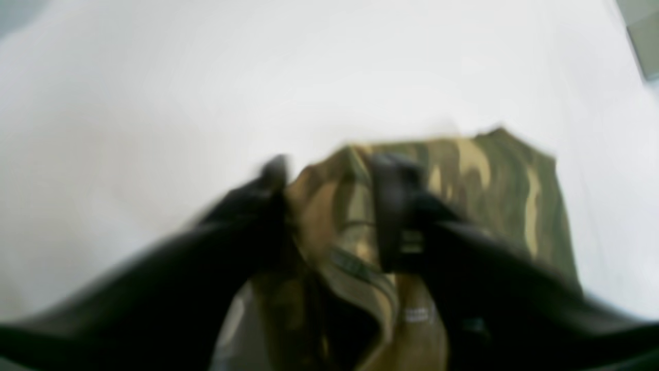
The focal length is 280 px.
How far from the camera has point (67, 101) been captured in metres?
0.145

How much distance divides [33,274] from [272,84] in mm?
159

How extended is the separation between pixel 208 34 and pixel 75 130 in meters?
0.095

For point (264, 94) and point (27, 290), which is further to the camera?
point (264, 94)

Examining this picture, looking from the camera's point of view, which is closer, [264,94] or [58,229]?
[58,229]

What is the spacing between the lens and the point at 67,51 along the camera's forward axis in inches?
5.92

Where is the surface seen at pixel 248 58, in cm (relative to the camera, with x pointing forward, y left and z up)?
(18.6, 5.7, 8.7)

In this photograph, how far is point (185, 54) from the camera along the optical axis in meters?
0.171

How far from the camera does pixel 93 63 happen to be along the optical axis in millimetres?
153

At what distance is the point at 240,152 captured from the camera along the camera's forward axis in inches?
6.72

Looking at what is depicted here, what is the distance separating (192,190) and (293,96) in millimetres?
89

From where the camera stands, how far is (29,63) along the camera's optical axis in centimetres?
14.3

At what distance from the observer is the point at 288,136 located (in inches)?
7.24

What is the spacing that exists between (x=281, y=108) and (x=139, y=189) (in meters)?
0.095

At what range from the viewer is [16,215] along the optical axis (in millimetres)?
128

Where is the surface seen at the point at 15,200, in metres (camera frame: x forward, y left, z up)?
(0.129, 0.151, -0.006)

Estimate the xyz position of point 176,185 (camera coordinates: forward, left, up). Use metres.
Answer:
(0.153, 0.087, 0.002)

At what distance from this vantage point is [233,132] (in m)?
0.171

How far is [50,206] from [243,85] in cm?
11.9

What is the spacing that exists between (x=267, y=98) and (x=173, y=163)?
70 mm
